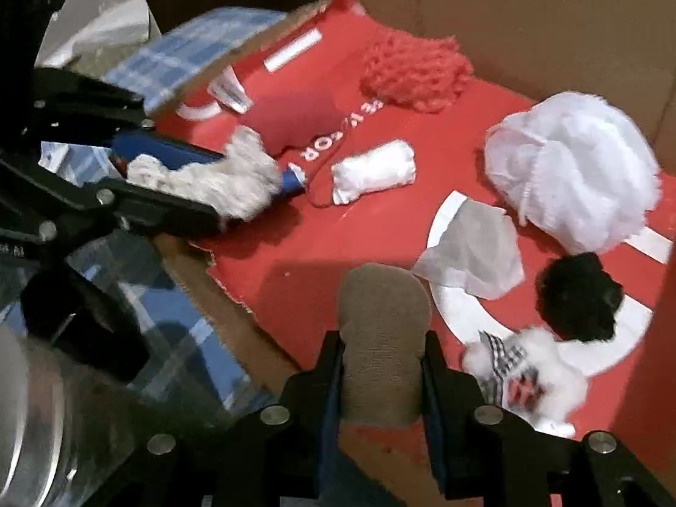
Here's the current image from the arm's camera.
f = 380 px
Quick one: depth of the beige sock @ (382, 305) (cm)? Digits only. 11.4
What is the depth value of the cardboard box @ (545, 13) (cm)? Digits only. 20.2
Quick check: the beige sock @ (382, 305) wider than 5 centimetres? no
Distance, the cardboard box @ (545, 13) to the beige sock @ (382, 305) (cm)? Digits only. 22.7
